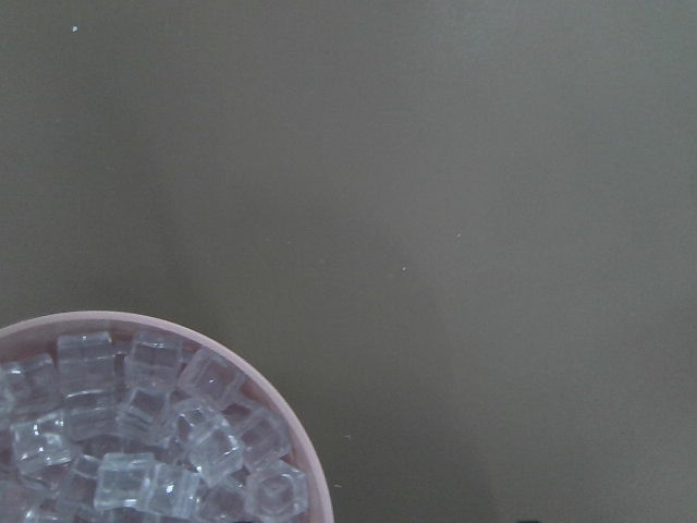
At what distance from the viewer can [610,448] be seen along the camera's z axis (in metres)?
0.321

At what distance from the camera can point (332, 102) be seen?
326mm

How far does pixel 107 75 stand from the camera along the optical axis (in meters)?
0.318

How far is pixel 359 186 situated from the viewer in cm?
32.3

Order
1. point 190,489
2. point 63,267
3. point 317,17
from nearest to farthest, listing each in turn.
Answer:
point 190,489 → point 63,267 → point 317,17

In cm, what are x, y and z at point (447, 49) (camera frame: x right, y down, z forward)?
(6.5, -14.2, 33.5)

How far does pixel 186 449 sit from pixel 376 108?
0.753 ft

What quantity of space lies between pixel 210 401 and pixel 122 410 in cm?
4.2

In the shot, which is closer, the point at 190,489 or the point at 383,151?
the point at 190,489

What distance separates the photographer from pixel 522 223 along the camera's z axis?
1.078 feet

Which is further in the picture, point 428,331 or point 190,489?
point 428,331

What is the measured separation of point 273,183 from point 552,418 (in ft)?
0.755

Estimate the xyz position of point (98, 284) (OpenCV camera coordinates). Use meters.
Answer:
(-0.152, 0.012, 0.307)

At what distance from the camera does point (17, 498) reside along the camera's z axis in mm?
238

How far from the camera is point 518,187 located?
1.084 feet

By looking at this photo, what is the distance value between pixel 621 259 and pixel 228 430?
0.265 meters

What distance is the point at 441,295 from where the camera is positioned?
12.64 inches

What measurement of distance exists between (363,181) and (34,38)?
0.739ft

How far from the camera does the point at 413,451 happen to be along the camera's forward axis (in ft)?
1.024

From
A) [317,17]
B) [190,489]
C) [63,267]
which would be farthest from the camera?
[317,17]

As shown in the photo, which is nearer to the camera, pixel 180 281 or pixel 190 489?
pixel 190 489

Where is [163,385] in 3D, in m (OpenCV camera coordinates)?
(-0.091, 0.059, 0.248)

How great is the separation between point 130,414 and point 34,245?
133 millimetres
